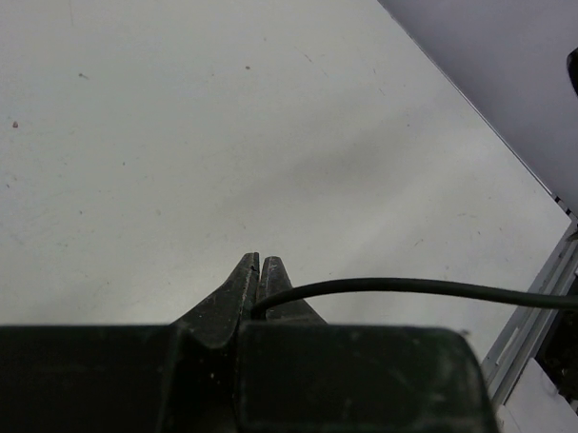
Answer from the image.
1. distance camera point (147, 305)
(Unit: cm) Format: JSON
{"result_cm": 32.6}
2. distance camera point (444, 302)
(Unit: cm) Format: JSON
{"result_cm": 46.9}
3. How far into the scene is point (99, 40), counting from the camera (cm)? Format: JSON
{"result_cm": 42.8}
